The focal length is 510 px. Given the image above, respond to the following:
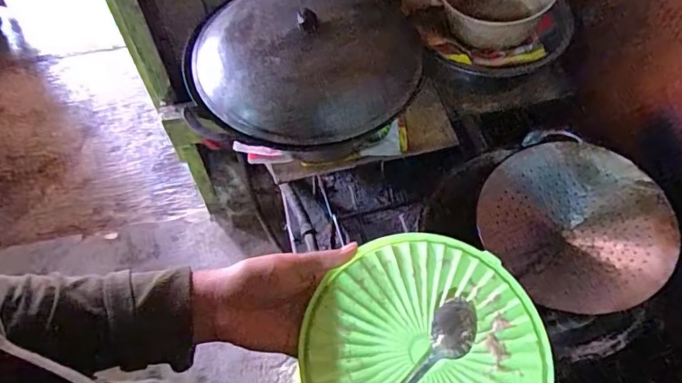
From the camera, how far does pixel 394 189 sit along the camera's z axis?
0.967m

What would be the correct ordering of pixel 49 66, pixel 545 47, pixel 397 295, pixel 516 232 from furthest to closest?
pixel 49 66 > pixel 545 47 > pixel 516 232 > pixel 397 295

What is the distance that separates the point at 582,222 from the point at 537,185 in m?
0.082

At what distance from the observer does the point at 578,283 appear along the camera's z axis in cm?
67.2

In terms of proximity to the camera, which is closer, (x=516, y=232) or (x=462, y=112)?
(x=516, y=232)

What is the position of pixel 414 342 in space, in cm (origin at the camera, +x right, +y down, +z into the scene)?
(6.3, 12.8, 43.2)

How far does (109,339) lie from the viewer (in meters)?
0.420

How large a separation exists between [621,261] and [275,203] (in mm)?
1061

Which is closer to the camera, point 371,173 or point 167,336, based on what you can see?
point 167,336

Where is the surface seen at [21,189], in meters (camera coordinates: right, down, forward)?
(-1.161, -0.008, 1.852)

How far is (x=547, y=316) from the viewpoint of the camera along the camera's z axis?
683mm

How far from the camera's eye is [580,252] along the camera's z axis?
712mm

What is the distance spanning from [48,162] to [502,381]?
1.963 meters

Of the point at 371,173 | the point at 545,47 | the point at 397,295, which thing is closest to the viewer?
the point at 397,295

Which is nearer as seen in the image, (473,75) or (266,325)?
(266,325)

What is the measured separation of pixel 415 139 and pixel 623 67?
1.113 feet

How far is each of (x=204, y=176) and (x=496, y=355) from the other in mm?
1134

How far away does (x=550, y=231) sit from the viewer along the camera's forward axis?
73.6 centimetres

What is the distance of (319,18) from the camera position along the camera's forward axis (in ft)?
2.151

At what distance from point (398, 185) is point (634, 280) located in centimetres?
42.9

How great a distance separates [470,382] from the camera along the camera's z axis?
423 mm

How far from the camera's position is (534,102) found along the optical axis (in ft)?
2.856

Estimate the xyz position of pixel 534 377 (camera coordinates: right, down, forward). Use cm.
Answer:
(16.0, 15.3, 42.2)
